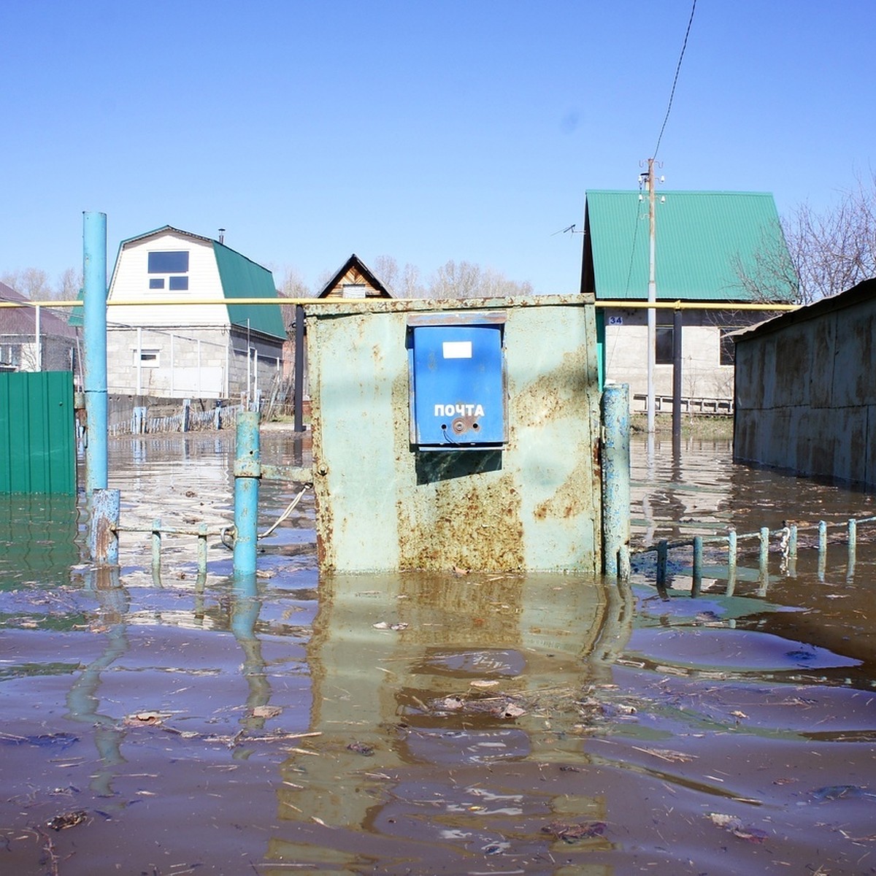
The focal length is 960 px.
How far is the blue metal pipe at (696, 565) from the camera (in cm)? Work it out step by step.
Opposite edges: (698, 536), (697, 595)
Physical size ~ 37.2 cm
Size in the image = sqrt((698 - 697)**2 + (595 - 536)**2) = 59 px
Depth = focal length * physical size / size in the image = 960 * 37.2 / 59 = 605.3 cm
